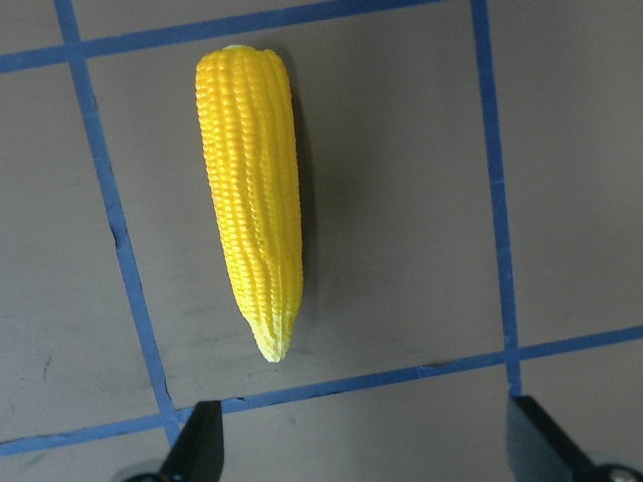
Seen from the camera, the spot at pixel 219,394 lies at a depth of 31.7cm.
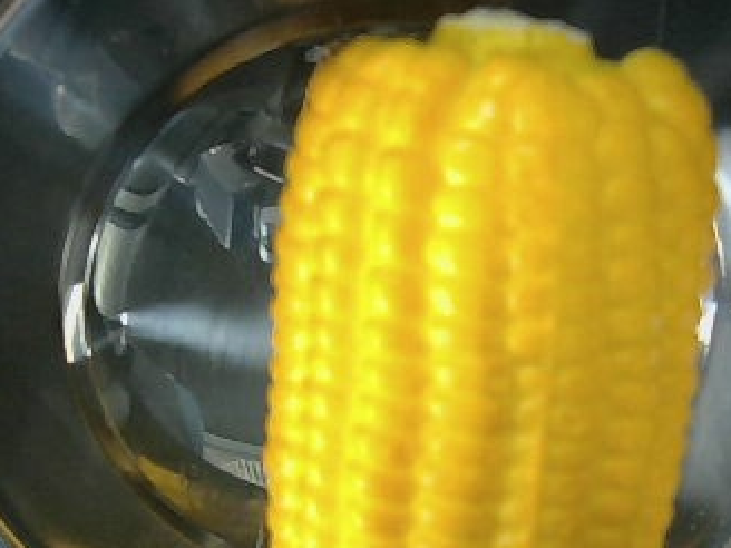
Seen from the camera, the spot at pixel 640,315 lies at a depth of 11.4cm.
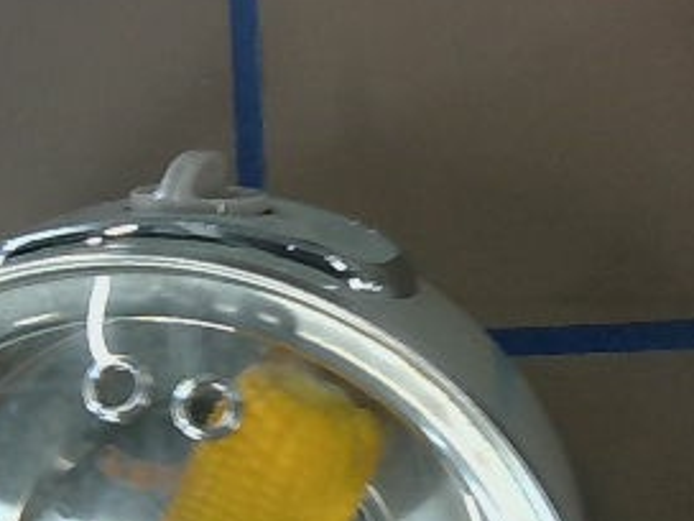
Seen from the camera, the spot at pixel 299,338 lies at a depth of 28.7cm.
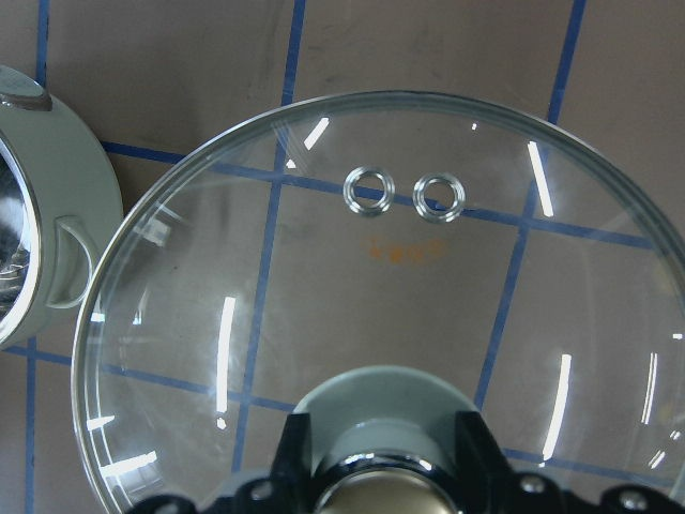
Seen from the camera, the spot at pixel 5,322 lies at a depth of 39.0cm.
